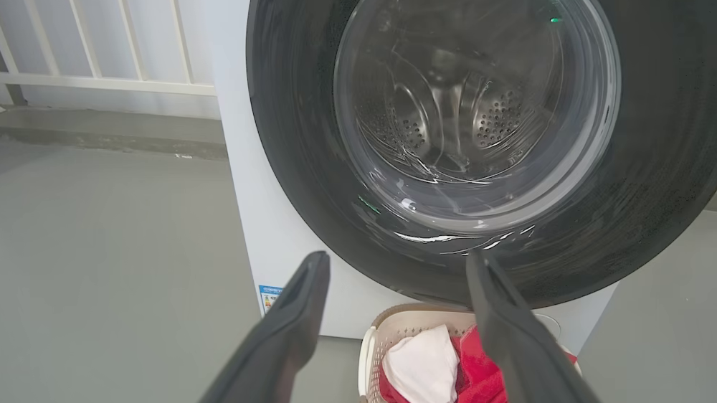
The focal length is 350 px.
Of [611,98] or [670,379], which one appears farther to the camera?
[670,379]

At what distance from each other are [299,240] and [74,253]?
0.557m

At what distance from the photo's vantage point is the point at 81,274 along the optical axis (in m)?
0.714

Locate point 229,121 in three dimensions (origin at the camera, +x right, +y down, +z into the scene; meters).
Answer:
(-0.161, -0.100, 0.467)

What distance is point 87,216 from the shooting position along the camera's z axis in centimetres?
87.0

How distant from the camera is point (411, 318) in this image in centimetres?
52.9

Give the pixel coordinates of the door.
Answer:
(655, 168)

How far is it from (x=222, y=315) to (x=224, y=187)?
0.473m

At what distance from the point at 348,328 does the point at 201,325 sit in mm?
261

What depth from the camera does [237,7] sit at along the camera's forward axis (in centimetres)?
40.0

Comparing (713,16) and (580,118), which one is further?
(580,118)

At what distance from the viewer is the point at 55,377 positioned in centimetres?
53.0

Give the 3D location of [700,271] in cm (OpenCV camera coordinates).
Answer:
(98.4, 19.7, 86.3)

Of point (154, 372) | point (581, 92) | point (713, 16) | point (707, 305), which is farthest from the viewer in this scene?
point (707, 305)

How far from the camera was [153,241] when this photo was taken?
0.810 m

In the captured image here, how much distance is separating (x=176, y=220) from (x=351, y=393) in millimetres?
601

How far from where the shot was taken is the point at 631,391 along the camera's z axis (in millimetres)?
551

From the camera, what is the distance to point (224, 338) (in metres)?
0.607

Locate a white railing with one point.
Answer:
(81, 82)
